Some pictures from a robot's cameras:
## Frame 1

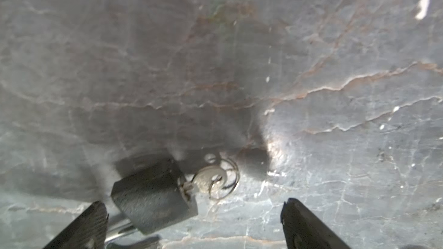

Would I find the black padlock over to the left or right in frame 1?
left
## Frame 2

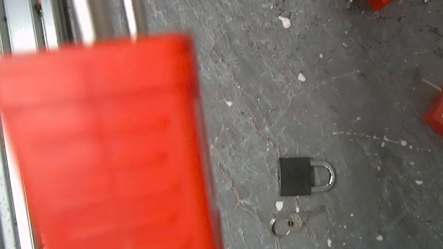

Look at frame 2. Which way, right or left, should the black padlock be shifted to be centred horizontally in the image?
left
